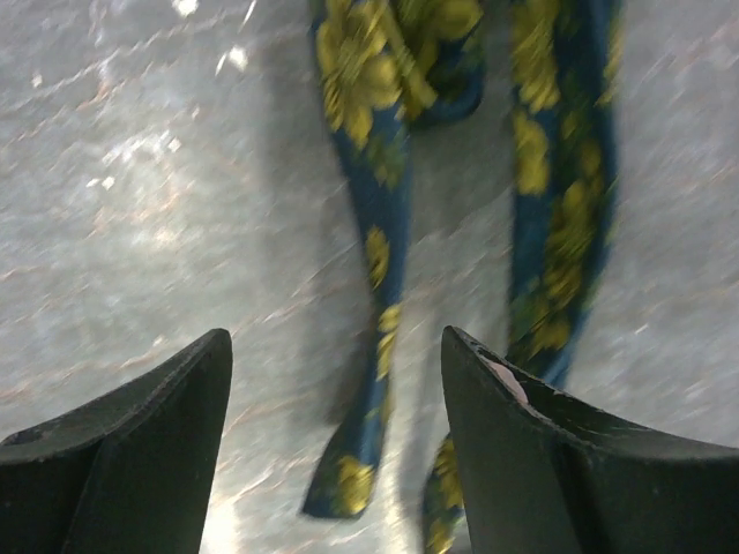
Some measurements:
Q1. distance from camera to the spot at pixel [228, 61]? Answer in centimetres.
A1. 19cm

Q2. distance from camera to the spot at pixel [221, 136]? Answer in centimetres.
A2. 20cm

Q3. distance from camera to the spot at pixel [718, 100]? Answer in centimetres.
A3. 23cm

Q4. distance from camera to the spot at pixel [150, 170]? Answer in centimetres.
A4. 20cm

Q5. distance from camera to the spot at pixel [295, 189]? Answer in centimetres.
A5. 21cm

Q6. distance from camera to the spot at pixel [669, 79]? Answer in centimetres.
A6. 22cm

